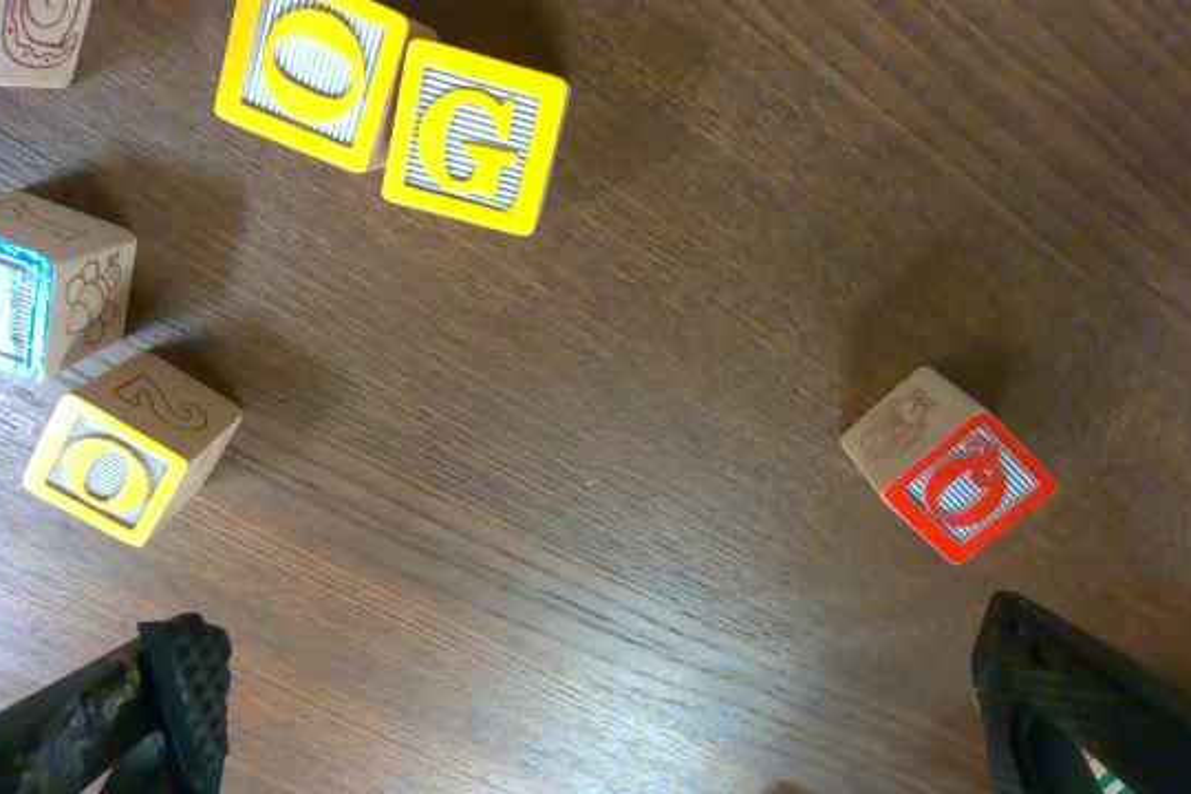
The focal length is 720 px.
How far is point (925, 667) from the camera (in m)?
0.226
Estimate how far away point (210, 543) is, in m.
0.212
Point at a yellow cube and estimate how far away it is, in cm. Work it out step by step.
Pixel: (481, 106)
Edges: (452, 218), (492, 59)
Size in the image = sqrt((492 - 452)^2 + (218 - 59)^2) = 164 px
True size: about 3.1 cm
Distance = focal length * true size / size in the image = 720 * 3.1 / 164 = 13.6 cm
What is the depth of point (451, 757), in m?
0.240
